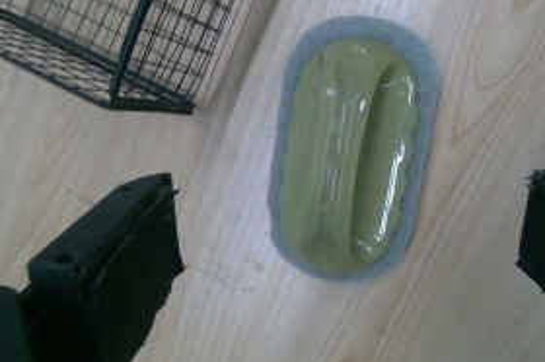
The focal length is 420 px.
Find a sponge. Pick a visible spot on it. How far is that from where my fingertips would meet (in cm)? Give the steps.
Where the fingertips would meet: at (340, 197), depth: about 11.4 cm
Sponge: at (363, 76), depth: about 18.0 cm
Forward = object depth - fingertip depth = 18.0 - 11.4 = 6.6 cm
Right of the fingertips: about 1.5 cm
Down from the fingertips: about -4.7 cm
Straight-line distance = sqrt(forward^2 + right^2 + down^2) = sqrt(6.6^2 + 1.5^2 + (-4.7)^2) = 8.2 cm
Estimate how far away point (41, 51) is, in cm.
26.0
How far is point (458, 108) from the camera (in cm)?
22.0
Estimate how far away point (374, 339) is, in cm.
24.3
